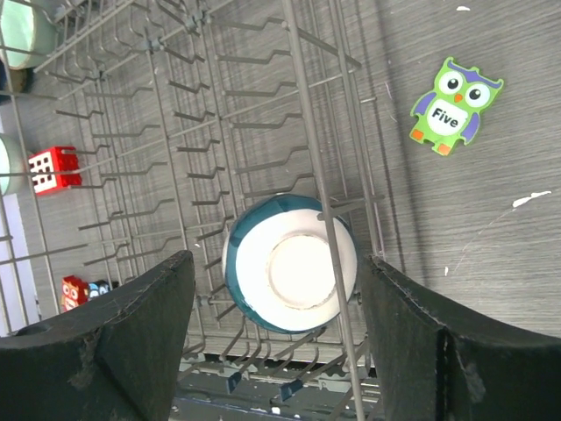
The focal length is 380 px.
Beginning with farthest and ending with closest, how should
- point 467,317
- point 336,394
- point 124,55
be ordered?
point 124,55, point 336,394, point 467,317

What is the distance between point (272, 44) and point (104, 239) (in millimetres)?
396

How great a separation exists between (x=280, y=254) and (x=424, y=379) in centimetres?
18.8

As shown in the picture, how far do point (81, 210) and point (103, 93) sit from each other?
0.196m

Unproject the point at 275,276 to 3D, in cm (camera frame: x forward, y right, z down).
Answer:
(26.8, -0.3, 4.7)

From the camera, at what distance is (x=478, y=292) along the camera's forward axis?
12.79 inches

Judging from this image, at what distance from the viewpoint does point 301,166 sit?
401mm

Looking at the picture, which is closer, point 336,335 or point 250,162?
point 336,335

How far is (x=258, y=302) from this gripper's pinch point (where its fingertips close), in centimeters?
13.5

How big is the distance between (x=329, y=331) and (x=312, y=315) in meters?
0.144

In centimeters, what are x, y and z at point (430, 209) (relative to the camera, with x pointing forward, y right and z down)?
(33.8, 13.5, -0.1)

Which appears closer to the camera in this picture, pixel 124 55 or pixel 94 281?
pixel 124 55

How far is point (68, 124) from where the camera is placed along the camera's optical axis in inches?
23.93

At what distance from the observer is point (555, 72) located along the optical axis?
0.280 meters

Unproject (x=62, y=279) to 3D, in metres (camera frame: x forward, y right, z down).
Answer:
(0.645, -0.372, 0.118)

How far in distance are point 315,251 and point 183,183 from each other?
28.1 cm

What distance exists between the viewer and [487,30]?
0.981 ft

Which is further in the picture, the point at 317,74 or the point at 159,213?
the point at 159,213

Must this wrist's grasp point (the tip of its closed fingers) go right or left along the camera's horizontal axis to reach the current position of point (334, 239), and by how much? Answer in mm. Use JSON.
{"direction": "right", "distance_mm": 32}

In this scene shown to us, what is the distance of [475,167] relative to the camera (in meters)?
0.315

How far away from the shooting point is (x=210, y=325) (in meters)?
0.498

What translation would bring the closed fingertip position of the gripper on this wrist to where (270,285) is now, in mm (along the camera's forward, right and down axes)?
(119, -5, 33)

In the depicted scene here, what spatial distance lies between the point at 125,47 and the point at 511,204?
501 millimetres

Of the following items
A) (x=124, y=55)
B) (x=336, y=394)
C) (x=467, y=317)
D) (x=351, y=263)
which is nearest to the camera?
(x=467, y=317)

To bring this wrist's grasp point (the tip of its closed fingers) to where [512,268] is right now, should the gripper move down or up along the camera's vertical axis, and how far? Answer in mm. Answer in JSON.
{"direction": "down", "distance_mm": 28}

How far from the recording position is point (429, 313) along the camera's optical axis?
85 mm

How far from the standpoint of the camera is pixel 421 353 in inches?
3.29
